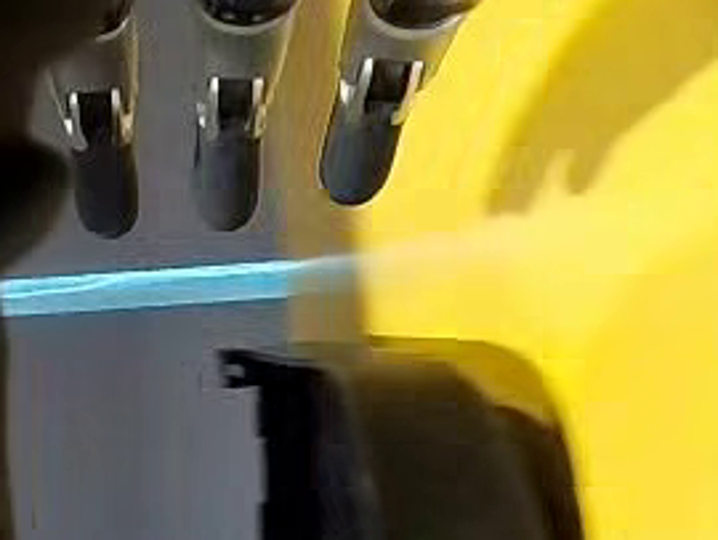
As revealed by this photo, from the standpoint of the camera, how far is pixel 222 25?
133mm

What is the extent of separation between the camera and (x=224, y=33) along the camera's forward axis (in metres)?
0.137

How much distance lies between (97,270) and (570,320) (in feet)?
1.981

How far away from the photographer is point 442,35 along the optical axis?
135 millimetres

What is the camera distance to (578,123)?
0.265 meters

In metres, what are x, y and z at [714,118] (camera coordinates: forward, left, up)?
(0.214, -0.079, 0.034)

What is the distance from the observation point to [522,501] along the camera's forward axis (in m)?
0.264

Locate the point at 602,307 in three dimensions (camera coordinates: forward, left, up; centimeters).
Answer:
(25.7, -6.8, -1.2)

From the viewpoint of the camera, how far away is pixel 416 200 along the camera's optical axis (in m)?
0.388

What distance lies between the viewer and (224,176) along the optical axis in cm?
19.1

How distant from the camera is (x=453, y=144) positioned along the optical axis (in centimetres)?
34.6

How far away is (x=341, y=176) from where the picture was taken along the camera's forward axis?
180 millimetres

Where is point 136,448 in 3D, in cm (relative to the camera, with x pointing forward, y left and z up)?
(74.8, 21.5, -17.3)
